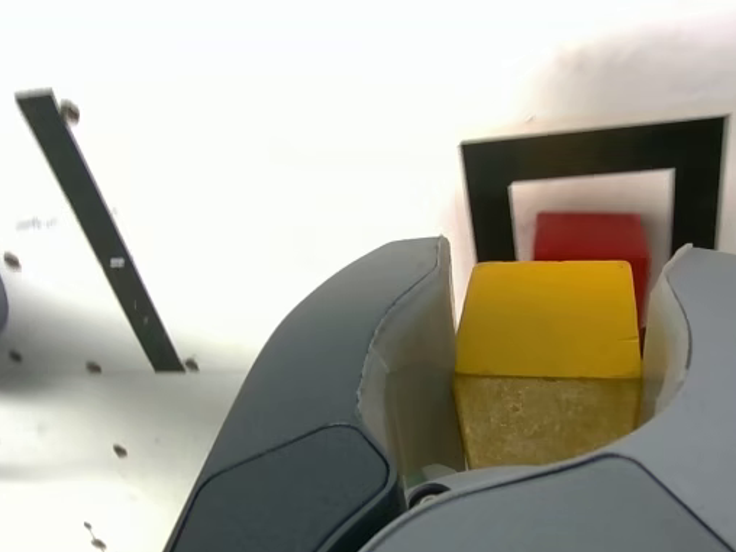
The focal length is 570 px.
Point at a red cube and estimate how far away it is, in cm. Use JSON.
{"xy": [565, 236], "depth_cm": 21.4}
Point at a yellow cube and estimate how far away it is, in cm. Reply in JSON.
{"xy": [546, 361], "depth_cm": 11.8}
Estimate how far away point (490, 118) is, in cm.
21.4
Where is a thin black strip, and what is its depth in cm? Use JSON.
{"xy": [38, 106], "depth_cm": 24.3}
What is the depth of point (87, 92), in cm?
23.5
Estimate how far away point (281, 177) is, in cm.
24.0
